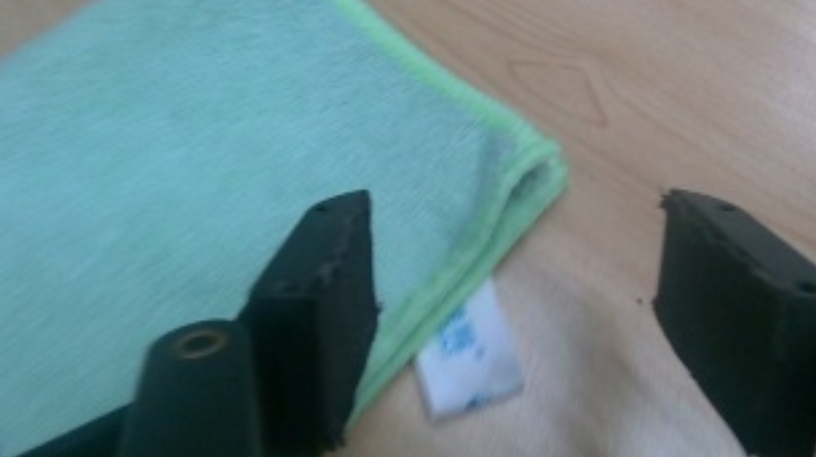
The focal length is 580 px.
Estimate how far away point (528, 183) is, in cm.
14.2
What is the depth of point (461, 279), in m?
0.13
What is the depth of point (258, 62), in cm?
15.8
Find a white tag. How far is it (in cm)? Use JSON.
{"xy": [472, 354], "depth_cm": 12.4}
